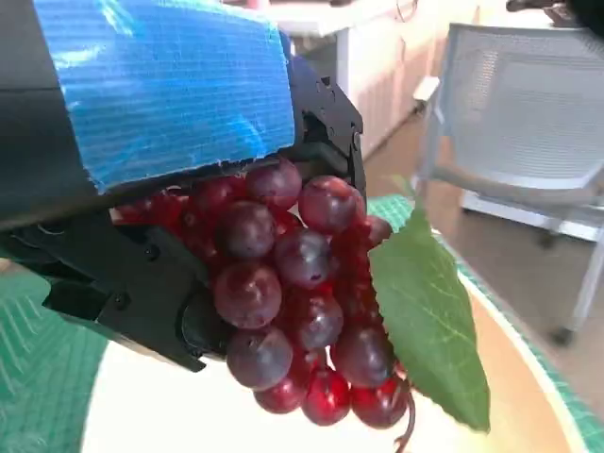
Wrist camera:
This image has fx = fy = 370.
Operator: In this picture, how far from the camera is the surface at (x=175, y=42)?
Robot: I'd estimate 6.2 cm.
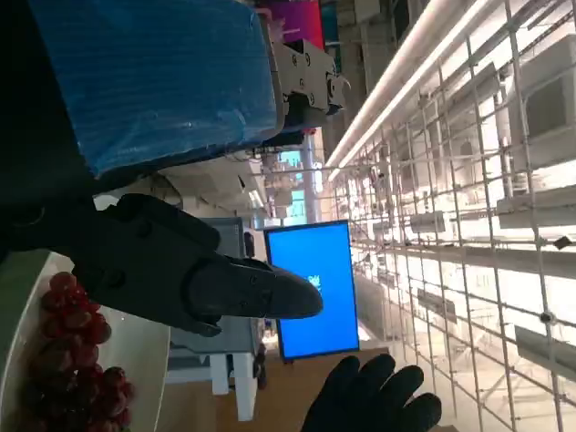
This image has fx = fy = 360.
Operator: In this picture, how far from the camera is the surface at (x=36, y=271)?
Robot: I'd estimate 21.3 cm.
